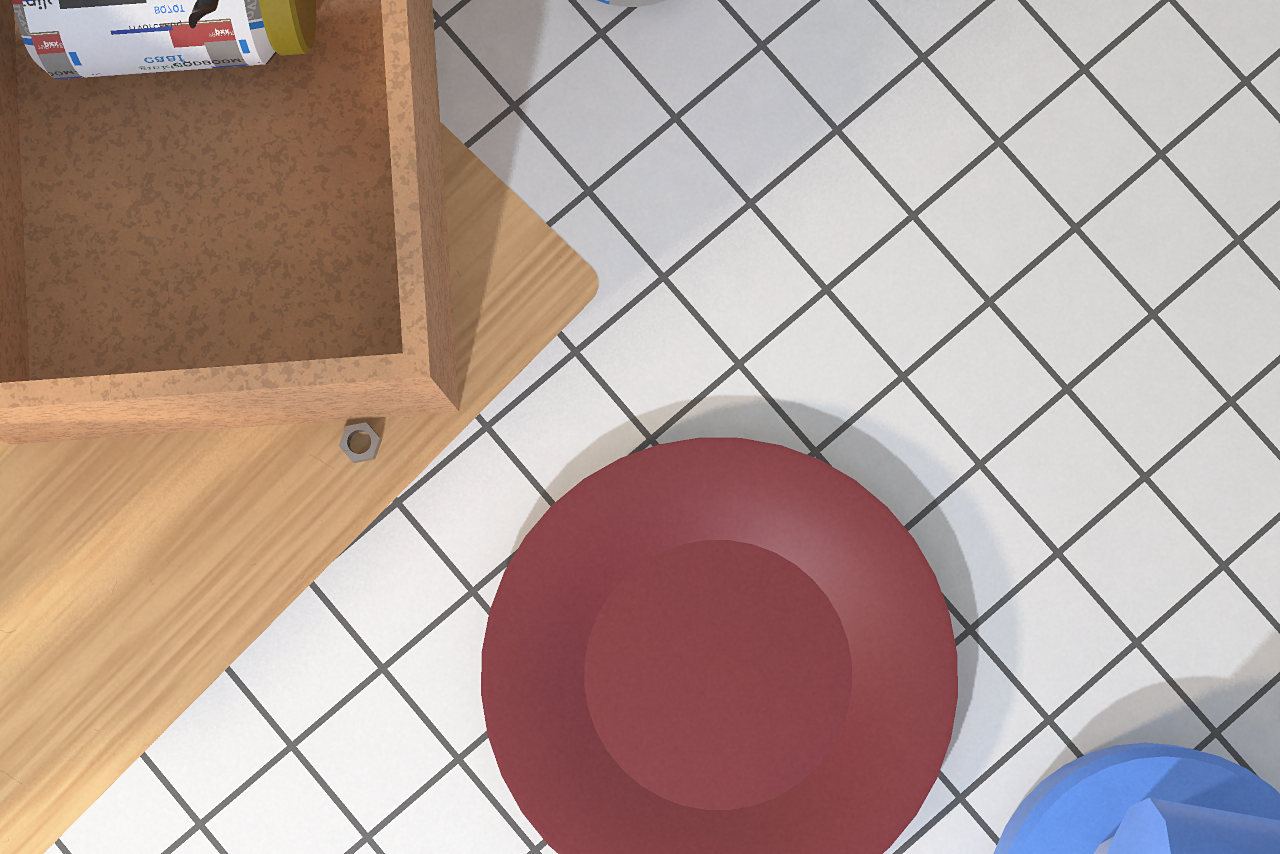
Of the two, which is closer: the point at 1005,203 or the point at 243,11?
the point at 243,11

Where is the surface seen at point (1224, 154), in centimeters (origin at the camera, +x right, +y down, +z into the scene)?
(26.5, -12.4, 88.7)

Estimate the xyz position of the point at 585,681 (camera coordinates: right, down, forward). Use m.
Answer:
(-0.024, 0.112, 0.859)

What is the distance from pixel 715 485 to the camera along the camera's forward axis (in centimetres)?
85.9

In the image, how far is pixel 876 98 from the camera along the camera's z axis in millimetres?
890

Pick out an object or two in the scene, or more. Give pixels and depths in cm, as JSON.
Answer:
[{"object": "nut", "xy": [348, 436], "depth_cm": 86.5}]

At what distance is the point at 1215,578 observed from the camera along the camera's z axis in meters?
0.867

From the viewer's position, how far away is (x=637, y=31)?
894mm

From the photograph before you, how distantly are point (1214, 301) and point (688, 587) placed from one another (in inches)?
10.62

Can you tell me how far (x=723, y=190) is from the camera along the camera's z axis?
886mm

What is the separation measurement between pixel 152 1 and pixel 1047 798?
0.502m

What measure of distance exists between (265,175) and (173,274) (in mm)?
61

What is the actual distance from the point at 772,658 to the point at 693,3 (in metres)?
0.300

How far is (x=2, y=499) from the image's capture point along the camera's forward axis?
0.871m

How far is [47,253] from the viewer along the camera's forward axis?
88.0 centimetres

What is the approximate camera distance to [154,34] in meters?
0.824

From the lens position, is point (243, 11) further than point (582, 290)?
No

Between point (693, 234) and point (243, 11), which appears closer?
point (243, 11)
